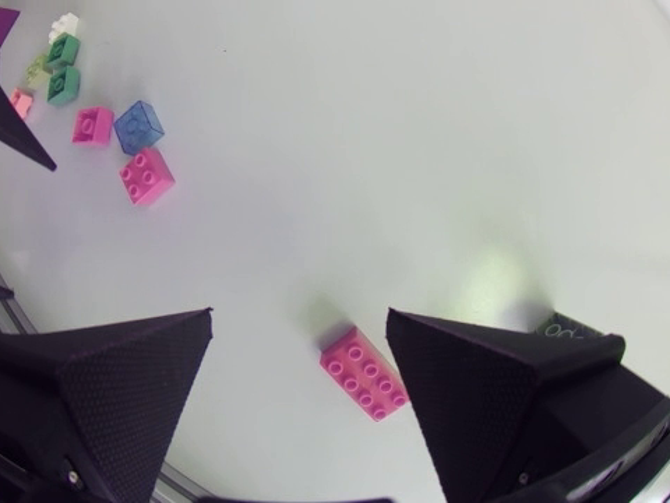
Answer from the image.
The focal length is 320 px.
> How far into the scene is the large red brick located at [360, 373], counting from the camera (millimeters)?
About 194 mm
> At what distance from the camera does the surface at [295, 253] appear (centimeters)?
About 21.0 cm
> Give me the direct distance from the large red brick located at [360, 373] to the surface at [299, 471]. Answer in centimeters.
About 12.4 cm
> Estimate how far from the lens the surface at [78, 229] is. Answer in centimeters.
About 21.7 cm
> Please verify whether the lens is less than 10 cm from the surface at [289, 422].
No
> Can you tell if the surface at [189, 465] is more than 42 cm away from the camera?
No
